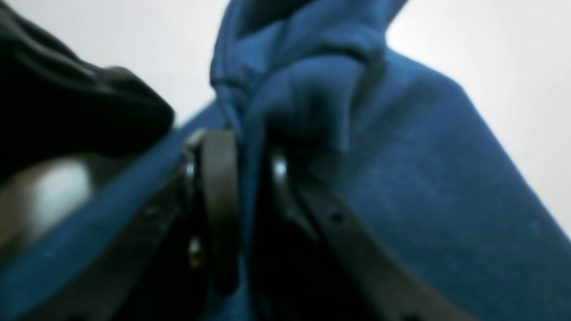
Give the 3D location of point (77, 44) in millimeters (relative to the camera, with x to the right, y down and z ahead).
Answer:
(-118, -66, 210)

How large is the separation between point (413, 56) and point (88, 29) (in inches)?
7.16

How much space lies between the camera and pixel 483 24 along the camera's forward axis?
0.225m

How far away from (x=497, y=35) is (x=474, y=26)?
13mm

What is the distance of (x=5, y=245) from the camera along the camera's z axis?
169 mm

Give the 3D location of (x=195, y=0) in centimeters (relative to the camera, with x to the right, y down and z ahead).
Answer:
(-5.3, -9.3, 22.4)

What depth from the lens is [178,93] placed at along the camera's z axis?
0.655 ft

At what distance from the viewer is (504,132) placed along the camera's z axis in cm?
20.0

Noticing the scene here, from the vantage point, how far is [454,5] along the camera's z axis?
0.229m

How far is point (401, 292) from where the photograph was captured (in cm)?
6.3

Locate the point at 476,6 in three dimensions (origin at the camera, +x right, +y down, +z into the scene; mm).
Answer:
(105, -85, 230)

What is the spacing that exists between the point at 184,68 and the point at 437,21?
0.463 feet

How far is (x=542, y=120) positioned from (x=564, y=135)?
0.039 ft

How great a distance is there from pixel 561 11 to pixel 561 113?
66 millimetres

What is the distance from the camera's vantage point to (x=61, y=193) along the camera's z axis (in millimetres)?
181

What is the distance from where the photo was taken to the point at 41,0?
8.68 inches

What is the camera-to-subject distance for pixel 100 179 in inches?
7.28
